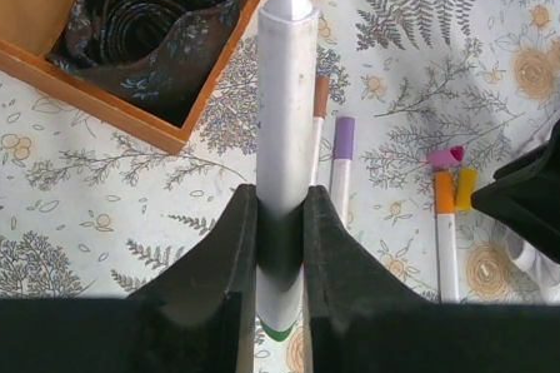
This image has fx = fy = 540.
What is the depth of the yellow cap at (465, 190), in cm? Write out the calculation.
Real span ≈ 3.2 cm
Opposite edges: (462, 210), (469, 168)
Span in pixels = sqrt((469 - 462)^2 + (210 - 168)^2) = 43 px
Distance = focal length * real span / span in pixels = 540 * 3.2 / 43 = 40.2 cm
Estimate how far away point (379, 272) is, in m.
0.086
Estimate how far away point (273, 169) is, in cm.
12.1
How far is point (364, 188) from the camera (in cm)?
38.3
